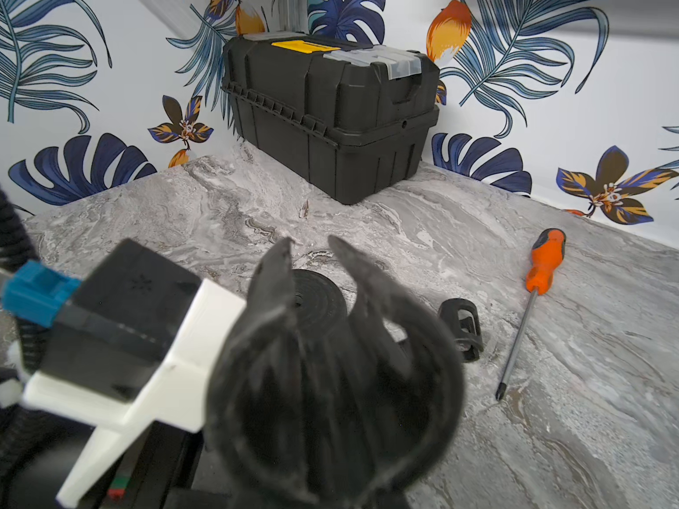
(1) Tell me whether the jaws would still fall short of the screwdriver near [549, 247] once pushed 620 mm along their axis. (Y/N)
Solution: N.
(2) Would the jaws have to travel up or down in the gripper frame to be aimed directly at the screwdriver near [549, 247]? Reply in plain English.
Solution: You'd move down.
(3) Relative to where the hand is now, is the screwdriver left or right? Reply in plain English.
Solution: Pretty sure it's right.
